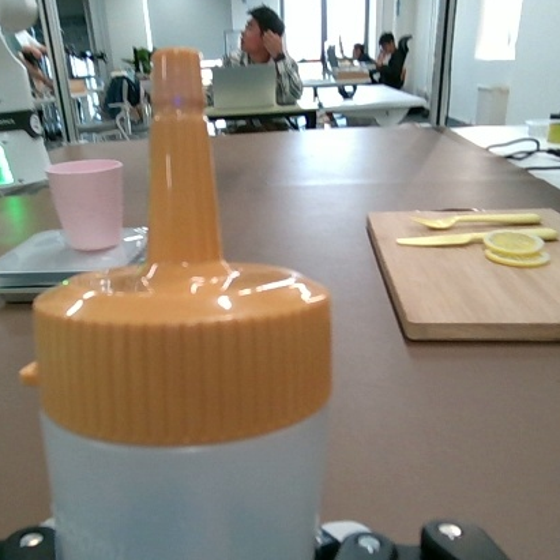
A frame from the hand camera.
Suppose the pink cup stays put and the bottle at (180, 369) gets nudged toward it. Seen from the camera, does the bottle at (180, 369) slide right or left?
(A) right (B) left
B
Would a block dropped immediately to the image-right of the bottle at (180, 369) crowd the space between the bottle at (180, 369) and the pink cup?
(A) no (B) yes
A
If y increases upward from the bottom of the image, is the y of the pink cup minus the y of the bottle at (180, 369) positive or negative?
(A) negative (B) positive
B
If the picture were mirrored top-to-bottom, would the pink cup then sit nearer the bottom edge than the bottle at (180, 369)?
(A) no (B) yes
B
